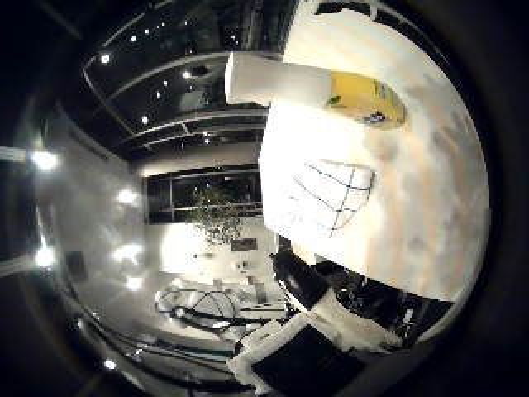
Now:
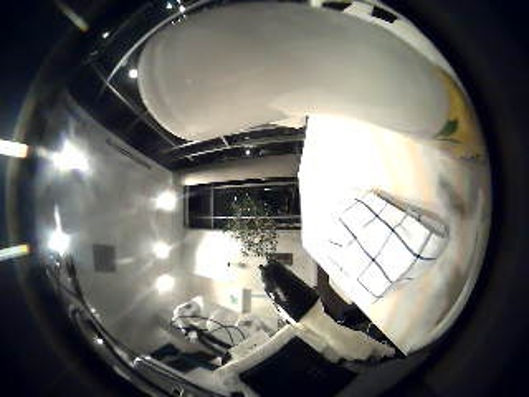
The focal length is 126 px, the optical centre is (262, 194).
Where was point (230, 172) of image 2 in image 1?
[189, 161]
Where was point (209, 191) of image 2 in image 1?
[167, 182]
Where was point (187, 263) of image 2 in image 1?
[154, 261]
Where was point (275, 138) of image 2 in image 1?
[235, 125]
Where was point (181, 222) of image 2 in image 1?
[141, 217]
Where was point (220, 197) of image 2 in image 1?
[179, 188]
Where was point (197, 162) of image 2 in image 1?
[155, 152]
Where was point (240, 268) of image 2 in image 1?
[207, 259]
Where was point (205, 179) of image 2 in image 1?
[164, 169]
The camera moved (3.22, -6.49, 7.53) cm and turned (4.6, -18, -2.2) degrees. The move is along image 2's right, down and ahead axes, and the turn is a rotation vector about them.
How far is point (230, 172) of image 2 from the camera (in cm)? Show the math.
Match in image 1: (189, 161)
Lens distortion: too large to triangulate
Depth ≈ 310.1 cm
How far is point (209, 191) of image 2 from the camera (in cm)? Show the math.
Match in image 1: (167, 182)
Lens distortion: too large to triangulate
Depth ≈ 381.7 cm
